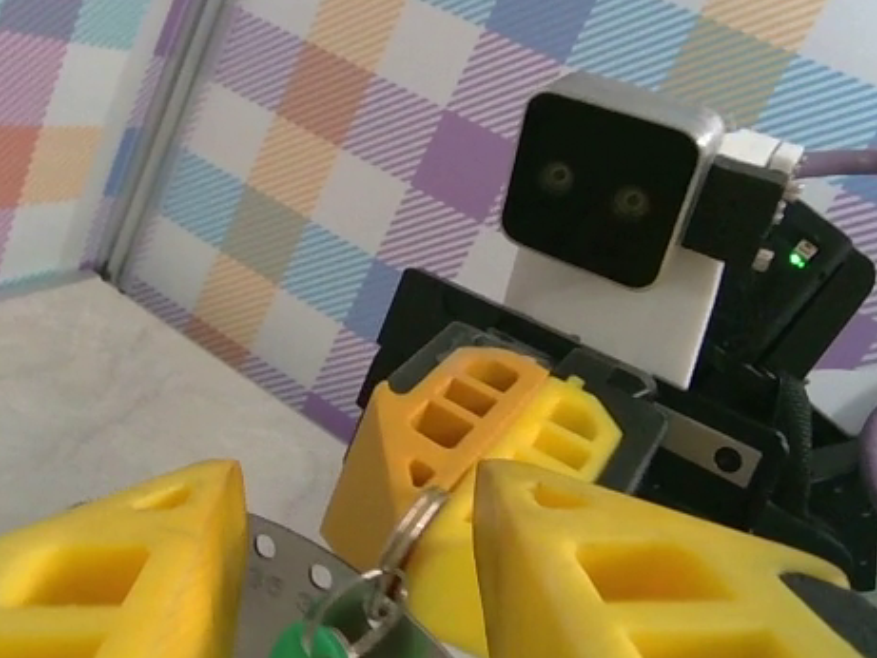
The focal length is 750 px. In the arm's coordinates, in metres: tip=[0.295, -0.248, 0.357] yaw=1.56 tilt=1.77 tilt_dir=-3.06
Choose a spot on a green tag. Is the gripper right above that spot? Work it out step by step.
Green tag: at (328, 645)
Going straight down, the gripper lands: below the image
Gap right in the image ≈ 0.008 m
Gap up in the image ≈ 0.010 m
Image right, in the arm's axes = (cos(yaw), sin(yaw)) = (cos(1.56), sin(1.56)) = (0.011, 1.000)
Image up, in the arm's axes = (-sin(yaw), cos(yaw)) = (-1.000, 0.011)
Move = gap right · image right + gap up · image up = 0.008 · (0.011, 1.000) + 0.010 · (-1.000, 0.011) = (-0.010, 0.008) m
Target = tip + move = (0.295, -0.248) + (-0.010, 0.008) = (0.285, -0.240) m
Length of the move = √((-0.010)² + 0.008²) = 0.013 m
Lined up (within 0.02 m)? 0.013 < 0.02, so yes
